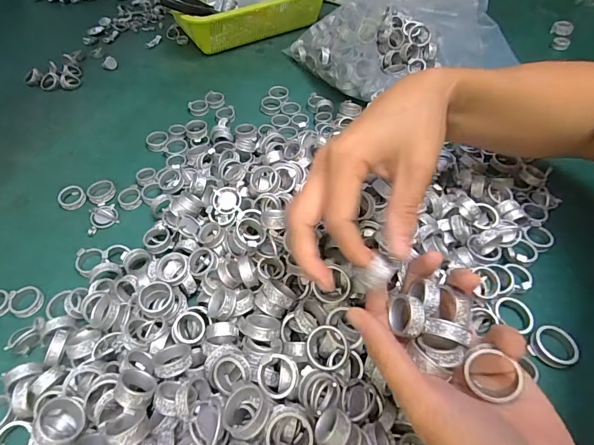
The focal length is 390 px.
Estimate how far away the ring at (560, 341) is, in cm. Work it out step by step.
Edges: (530, 349), (579, 349)
Real size ≈ 3.6 cm
Size in pixels = 579 − 530 = 49 px
Distance = focal length × real size ÷ size in pixels = 390 × 3.6 ÷ 49 = 28.7 cm
